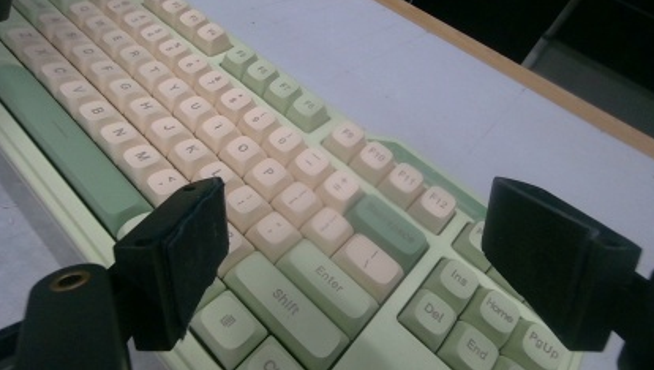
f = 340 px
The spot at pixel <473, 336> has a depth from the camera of 129 mm.
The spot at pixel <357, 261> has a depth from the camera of 141 mm.
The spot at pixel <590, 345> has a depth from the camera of 67 mm.
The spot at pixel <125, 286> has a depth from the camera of 64 mm.
